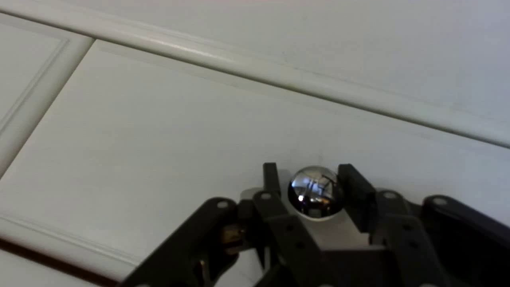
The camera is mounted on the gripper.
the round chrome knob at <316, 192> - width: 3 centimeters
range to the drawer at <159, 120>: 19 centimeters
